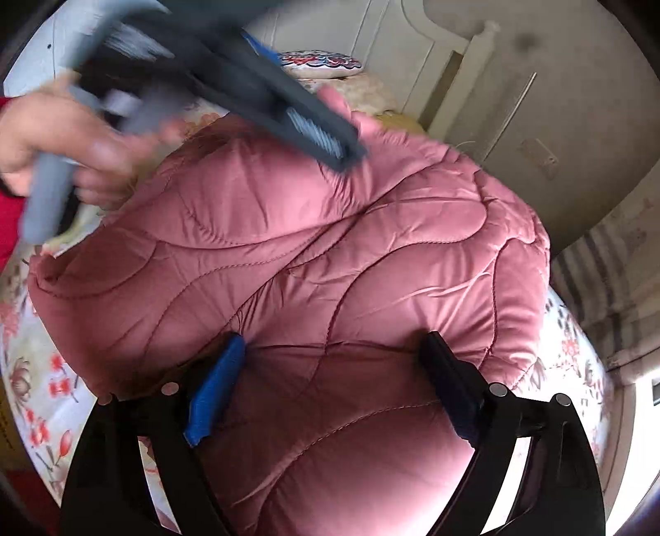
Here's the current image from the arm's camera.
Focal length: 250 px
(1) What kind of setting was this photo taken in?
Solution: It looks like a bedroom, with a bed covered in floral bedding.
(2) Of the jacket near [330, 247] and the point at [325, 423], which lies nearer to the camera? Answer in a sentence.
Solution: In this photo, of the jacket near [330, 247] and the point at [325, 423], the one closer to the camera is the point at [325, 423].
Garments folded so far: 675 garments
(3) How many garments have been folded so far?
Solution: So far, 675 garments have been folded.
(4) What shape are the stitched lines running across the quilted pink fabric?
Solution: Curved and wavy
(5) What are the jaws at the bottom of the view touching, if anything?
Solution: Pink quilted fabric
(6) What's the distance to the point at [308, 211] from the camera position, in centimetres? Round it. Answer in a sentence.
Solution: Judging by eye, the point at [308, 211] is 12 centimetres from the camera.
